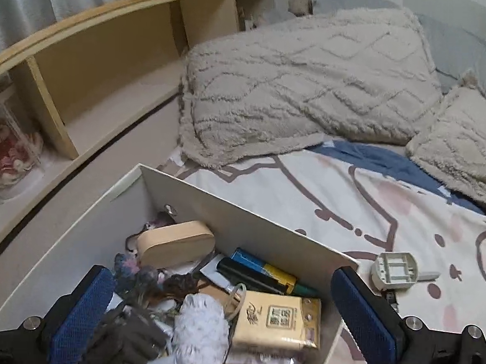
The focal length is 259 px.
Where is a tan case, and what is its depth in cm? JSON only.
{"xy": [177, 243], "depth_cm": 26.2}
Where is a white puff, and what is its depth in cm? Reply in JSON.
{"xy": [200, 329], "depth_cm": 19.0}
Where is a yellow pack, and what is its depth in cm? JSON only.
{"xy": [278, 323], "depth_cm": 19.7}
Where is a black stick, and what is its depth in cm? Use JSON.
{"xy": [250, 276], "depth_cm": 25.7}
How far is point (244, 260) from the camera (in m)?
0.282
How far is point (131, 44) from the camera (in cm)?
73.2
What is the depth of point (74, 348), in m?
0.068
